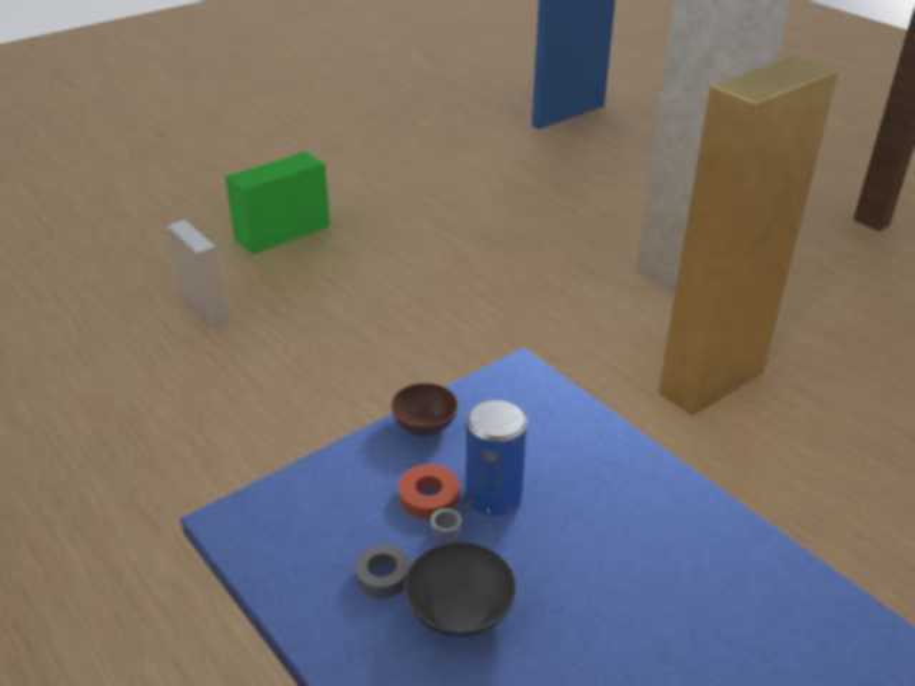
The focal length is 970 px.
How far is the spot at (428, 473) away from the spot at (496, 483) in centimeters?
10

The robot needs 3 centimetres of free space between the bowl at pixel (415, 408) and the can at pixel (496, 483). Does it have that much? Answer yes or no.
yes

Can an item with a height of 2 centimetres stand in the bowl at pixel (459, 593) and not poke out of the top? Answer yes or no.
yes

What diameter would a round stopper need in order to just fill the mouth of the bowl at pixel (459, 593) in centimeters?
11

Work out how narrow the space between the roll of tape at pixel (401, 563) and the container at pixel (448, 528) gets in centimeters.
5

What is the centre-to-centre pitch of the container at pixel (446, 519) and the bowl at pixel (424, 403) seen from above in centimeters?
18

